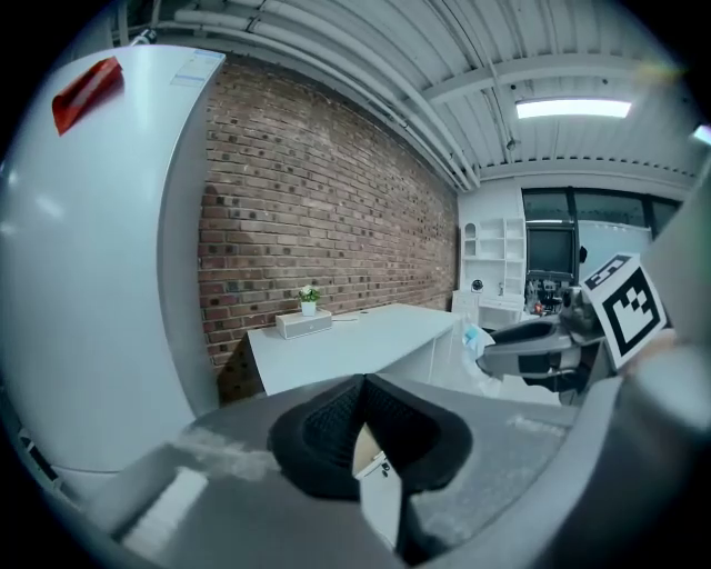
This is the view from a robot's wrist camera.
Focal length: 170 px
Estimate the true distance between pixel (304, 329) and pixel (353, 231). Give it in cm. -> 73.8
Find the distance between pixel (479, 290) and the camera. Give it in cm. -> 209.1
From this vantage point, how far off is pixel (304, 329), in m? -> 0.710
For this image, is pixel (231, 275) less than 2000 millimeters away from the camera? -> yes
